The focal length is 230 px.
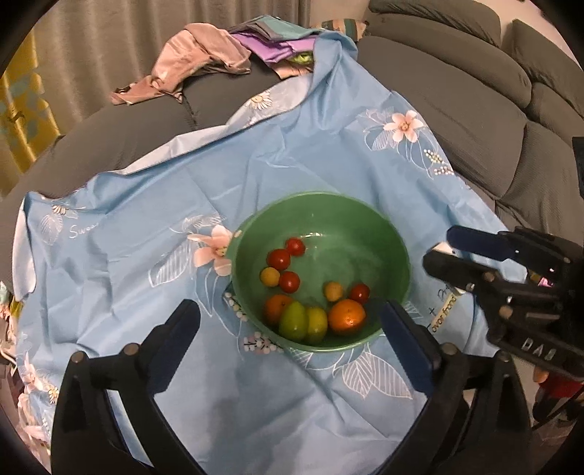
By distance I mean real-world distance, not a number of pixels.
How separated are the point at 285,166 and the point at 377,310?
13.43 inches

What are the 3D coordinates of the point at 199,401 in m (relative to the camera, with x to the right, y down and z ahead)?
(-0.117, 0.204, 0.208)

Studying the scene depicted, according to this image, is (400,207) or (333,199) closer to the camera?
(333,199)

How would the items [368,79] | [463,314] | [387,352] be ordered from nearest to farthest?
[387,352] → [463,314] → [368,79]

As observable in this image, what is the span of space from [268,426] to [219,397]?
0.07 meters

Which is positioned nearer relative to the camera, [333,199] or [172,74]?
[333,199]

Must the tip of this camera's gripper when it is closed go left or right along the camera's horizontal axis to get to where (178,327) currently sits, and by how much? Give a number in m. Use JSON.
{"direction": "left", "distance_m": 0.050}

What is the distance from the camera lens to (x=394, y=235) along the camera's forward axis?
259mm

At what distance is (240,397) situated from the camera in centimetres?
21.4

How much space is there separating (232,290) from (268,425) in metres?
0.17

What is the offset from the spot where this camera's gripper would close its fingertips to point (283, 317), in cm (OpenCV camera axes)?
(-0.9, 4.9, 9.7)

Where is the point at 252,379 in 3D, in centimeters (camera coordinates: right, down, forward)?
(-4.7, 16.6, 22.4)

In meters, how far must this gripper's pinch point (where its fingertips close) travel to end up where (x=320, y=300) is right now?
0.17

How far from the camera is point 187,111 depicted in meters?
0.45

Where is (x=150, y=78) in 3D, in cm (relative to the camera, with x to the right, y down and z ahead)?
(-39.5, -44.4, 40.3)

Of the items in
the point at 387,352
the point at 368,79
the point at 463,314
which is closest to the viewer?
the point at 387,352

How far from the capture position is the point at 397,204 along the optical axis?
1.329 feet

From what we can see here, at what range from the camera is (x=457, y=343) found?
248 millimetres

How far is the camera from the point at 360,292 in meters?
0.28

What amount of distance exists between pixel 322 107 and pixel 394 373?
63.6 centimetres

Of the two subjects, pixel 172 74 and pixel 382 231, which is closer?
pixel 382 231

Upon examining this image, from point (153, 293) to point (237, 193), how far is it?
23.4cm

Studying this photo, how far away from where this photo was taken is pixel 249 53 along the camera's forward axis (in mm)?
417

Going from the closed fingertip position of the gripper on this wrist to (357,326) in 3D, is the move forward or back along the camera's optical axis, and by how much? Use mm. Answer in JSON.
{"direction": "forward", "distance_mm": 109}

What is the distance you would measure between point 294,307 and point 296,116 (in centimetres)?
47.7

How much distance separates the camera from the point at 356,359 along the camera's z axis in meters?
0.24

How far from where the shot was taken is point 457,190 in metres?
0.41
